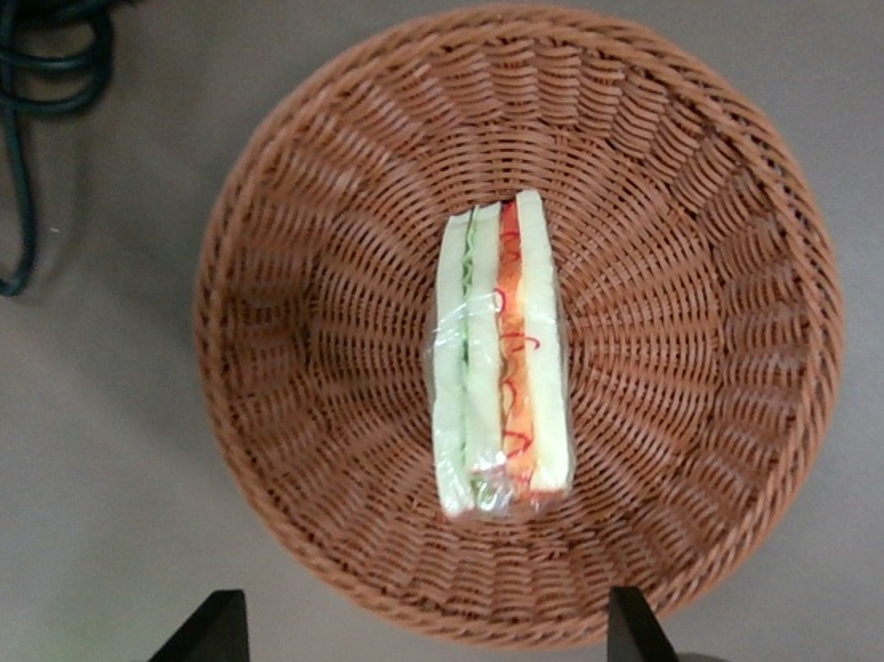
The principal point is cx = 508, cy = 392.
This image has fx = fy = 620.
Query: Estimate the offset from the camera to the sandwich in m, expressed along x right, y down, z forward.
Result: -0.003, -0.012, 0.238
